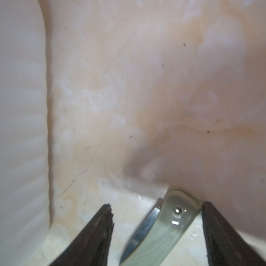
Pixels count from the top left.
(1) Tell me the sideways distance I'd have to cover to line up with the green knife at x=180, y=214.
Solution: Right: 1.7 centimeters.
